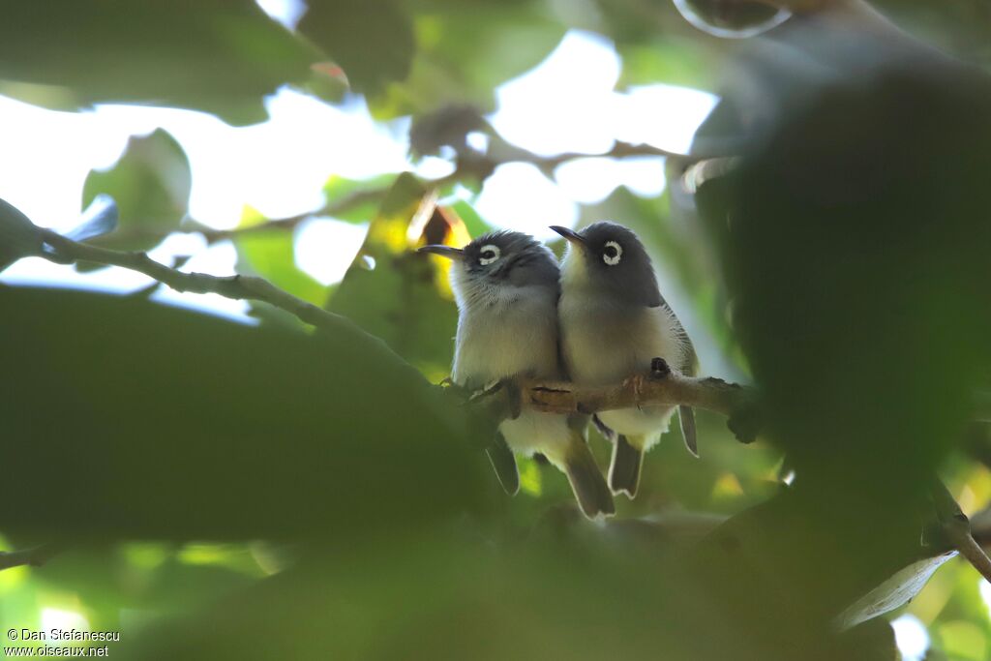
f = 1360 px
### Judging by the image, how wide do you think the small songbird at [520, 348] is?
About 36 mm.

### So how far away from us is the small songbird at [520, 348] in this picture?
About 442 mm.

### How long is the small songbird at [520, 348] please?
About 98 mm.

